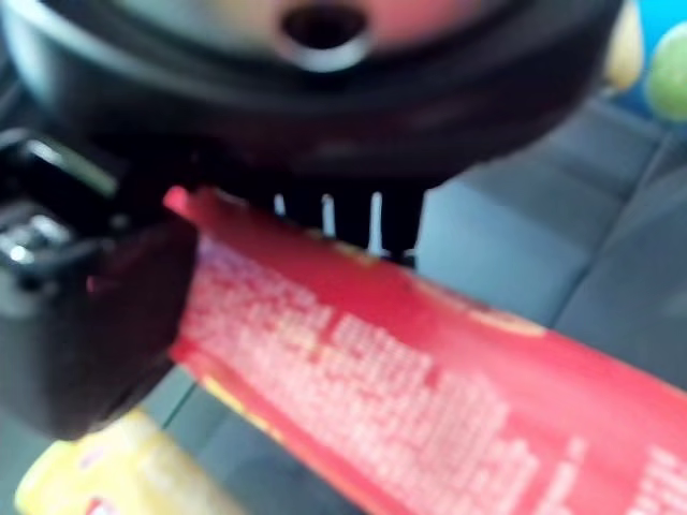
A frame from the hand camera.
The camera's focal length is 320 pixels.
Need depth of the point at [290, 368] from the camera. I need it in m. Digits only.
0.073

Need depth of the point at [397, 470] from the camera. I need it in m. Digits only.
0.063

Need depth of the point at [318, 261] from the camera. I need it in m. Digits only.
0.079

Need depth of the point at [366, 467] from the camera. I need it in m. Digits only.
0.065

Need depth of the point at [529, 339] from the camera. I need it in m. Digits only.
0.070

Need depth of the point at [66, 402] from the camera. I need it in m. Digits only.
0.070

